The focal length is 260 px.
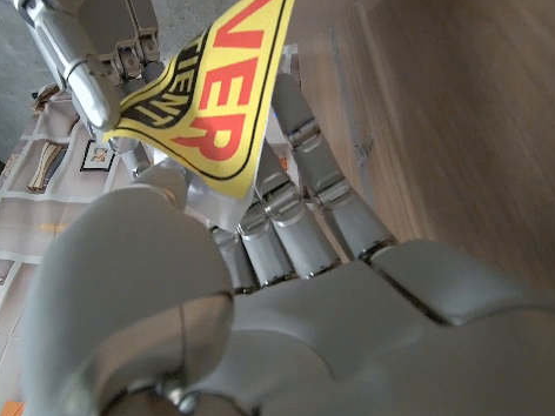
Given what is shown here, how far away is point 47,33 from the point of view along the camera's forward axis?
0.116 m

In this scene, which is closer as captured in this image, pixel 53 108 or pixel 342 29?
pixel 342 29

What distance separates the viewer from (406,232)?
0.761 feet

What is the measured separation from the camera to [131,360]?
3.5 cm

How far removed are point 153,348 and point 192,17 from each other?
37.47 inches

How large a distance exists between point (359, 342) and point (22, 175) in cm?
93.3

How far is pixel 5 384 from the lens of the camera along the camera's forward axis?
0.398 meters

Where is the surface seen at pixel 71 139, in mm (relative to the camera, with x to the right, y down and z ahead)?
(-623, -192, 703)

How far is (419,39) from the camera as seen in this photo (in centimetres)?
21.8

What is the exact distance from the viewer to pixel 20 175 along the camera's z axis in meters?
0.628

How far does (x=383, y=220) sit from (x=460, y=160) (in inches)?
4.02

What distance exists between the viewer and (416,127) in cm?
21.9

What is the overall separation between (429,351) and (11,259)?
796 mm

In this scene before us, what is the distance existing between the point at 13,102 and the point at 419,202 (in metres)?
1.447

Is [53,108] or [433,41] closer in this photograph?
[433,41]

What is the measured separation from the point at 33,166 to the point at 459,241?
94.0 centimetres

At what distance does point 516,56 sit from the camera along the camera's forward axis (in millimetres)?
142

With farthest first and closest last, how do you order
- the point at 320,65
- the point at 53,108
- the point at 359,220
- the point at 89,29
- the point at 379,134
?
1. the point at 53,108
2. the point at 320,65
3. the point at 379,134
4. the point at 89,29
5. the point at 359,220

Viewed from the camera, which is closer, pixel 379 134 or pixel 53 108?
pixel 379 134

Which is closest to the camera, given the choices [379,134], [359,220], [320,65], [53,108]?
[359,220]

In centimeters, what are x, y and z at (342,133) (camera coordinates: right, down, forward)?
(8.8, -9.8, 39.7)

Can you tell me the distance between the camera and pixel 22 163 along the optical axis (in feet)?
2.130

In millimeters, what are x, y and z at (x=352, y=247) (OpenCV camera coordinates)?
(27, 14, 104)
